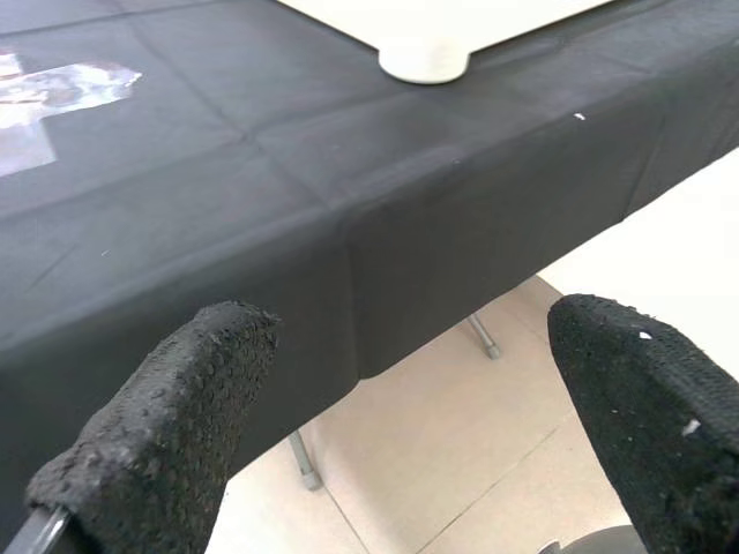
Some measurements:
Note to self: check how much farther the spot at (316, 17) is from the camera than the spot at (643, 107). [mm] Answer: 56 mm
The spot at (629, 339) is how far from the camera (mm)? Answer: 74 mm
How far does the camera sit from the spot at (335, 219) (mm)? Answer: 233 mm
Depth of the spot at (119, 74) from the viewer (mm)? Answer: 326 mm
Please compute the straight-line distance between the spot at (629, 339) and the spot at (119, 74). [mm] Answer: 366 mm
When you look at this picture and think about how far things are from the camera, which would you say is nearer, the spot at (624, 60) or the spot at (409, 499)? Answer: the spot at (624, 60)
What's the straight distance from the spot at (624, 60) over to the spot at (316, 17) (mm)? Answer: 244 mm
